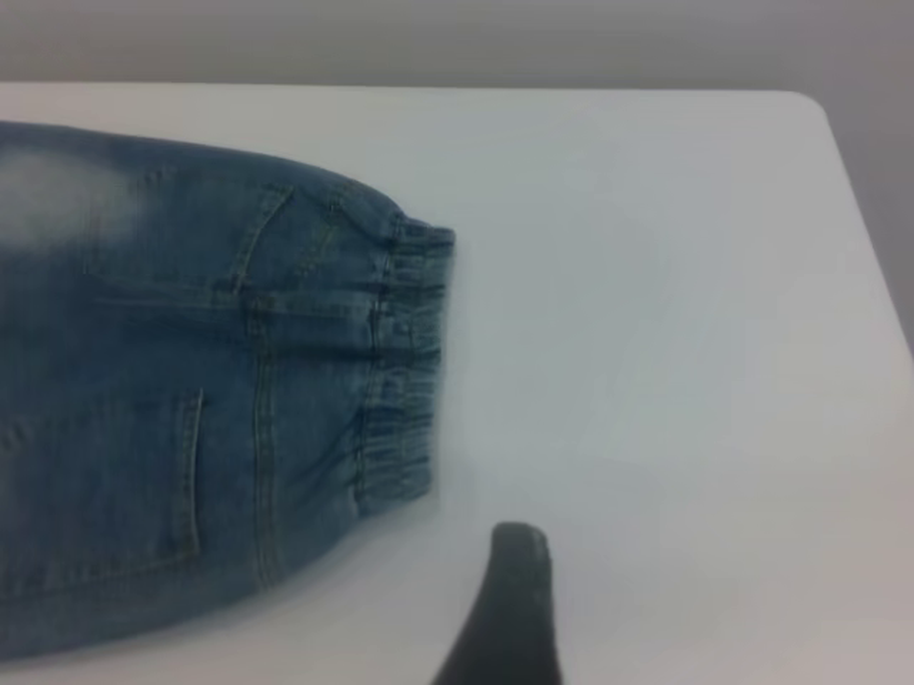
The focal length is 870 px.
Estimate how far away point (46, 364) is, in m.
0.522
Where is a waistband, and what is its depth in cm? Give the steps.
Position in the image: (400, 370)
Edge pixels: (374, 365), (438, 371)
Size in the image = √((438 - 374)² + (371 - 365)²) = 64 px
Physical size ≈ 4.0 cm
Distance from the camera = focal length · physical size / size in the image = 870 · 4.0 / 64 = 54.4 cm
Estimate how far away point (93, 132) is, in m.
0.660
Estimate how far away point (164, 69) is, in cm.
82.6
